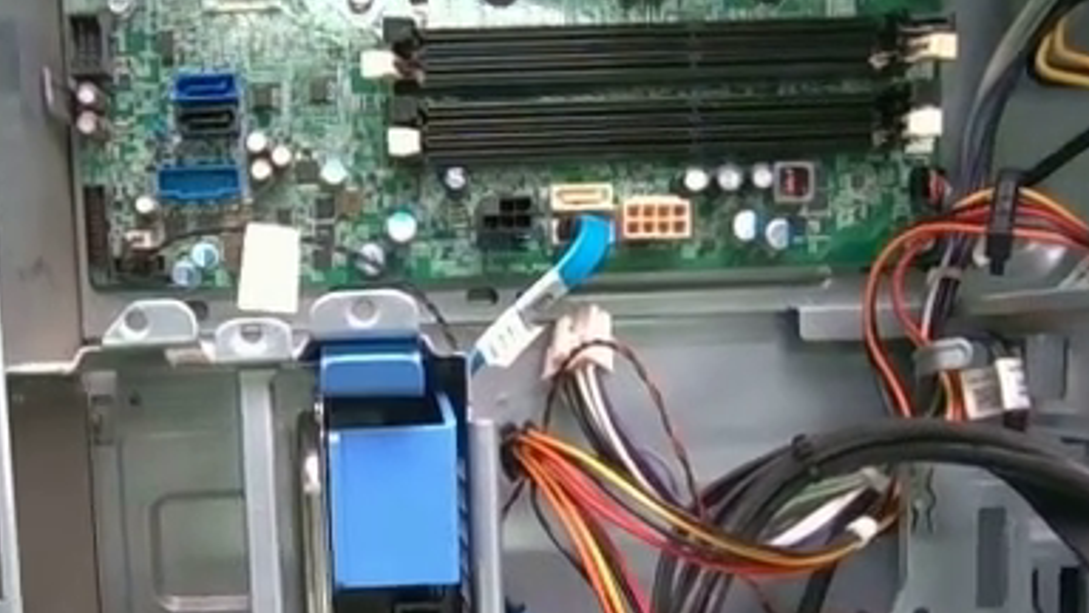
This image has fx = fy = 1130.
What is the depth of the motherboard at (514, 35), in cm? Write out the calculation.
True size ≈ 24.0 cm
Edge pixels: (69, 35), (948, 35)
Size in pixels = 948 - 69 = 879 px
Depth = focal length × true size / size in pixels = 1130 × 24.0 / 879 = 30.9 cm
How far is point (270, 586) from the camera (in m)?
0.190
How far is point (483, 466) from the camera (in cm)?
19.6
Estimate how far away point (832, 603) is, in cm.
34.9
